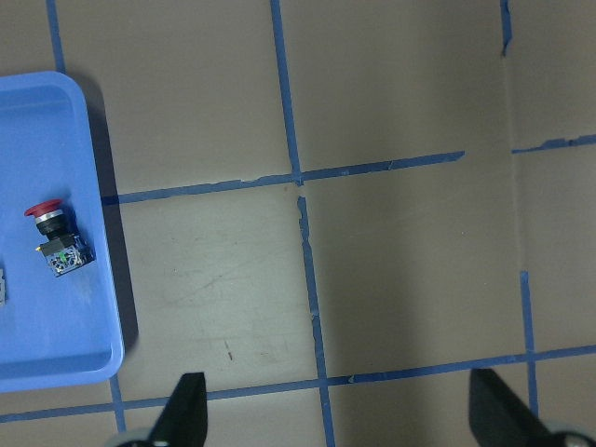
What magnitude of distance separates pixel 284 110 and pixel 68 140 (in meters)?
0.24

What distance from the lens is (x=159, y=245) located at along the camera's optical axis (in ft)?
1.60

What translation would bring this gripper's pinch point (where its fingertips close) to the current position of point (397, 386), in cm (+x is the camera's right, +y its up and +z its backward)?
(9.9, -12.9, -34.0)

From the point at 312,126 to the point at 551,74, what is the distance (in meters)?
0.27

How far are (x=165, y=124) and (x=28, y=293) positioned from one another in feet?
0.82

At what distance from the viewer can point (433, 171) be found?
1.565ft

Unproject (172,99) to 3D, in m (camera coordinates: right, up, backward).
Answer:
(-0.140, 0.138, -0.471)

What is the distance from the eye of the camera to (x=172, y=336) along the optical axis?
0.50 meters

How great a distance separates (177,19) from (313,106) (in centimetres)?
17.3

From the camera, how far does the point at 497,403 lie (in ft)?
0.40

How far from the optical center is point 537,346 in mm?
495

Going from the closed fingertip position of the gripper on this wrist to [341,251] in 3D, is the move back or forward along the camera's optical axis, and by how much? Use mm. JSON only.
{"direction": "forward", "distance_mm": 326}

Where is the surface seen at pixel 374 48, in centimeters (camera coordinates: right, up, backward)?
(8.0, 19.0, -46.5)

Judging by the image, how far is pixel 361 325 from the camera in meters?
0.49

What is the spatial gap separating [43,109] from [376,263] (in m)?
0.41

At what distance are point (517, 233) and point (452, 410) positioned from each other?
0.714ft

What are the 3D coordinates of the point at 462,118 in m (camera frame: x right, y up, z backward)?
(0.177, 0.116, -0.471)

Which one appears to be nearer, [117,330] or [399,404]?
[117,330]

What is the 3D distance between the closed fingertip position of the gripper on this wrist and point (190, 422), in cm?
5.6

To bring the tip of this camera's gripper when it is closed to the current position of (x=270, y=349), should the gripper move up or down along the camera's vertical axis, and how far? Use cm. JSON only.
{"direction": "down", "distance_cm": 8.6}

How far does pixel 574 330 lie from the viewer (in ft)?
1.62

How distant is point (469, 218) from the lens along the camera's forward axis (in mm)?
481

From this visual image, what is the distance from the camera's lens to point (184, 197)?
1.580 ft

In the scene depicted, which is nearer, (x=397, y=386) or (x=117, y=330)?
(x=117, y=330)
